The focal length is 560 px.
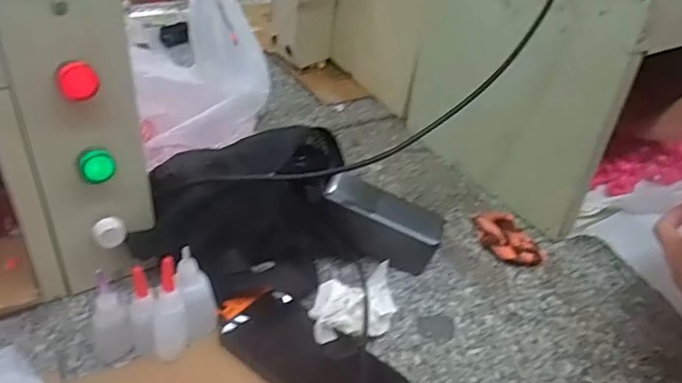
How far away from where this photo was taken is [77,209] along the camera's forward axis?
0.485 m

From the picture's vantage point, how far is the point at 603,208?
686 mm

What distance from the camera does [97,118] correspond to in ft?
1.465

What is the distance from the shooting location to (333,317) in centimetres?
50.0

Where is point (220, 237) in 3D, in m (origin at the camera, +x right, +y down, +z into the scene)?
(-0.116, 0.044, 0.542)

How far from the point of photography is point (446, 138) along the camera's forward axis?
30.34 inches

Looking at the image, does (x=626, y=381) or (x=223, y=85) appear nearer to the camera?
(x=626, y=381)

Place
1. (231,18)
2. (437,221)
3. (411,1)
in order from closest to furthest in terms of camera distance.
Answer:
(437,221) < (231,18) < (411,1)

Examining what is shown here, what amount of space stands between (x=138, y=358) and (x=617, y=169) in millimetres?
617

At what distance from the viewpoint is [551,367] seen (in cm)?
51.3

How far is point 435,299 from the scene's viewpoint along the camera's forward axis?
573 mm

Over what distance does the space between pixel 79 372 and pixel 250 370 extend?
14.1cm

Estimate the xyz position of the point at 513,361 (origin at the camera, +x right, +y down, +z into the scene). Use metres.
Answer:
(0.160, 0.157, 0.519)

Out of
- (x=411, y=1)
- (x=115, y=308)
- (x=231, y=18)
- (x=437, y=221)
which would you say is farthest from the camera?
(x=411, y=1)

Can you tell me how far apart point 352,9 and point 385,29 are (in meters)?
0.080

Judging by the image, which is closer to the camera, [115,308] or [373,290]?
[115,308]

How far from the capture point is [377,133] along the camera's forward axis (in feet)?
2.759

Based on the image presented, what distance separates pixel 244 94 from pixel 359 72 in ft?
1.017

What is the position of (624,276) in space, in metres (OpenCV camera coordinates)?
(0.316, 0.095, 0.626)

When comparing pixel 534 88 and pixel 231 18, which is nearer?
pixel 534 88

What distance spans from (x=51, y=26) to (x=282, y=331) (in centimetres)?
30.9

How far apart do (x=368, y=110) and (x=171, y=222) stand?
0.447 m

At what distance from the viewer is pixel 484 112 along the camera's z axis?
0.681 m
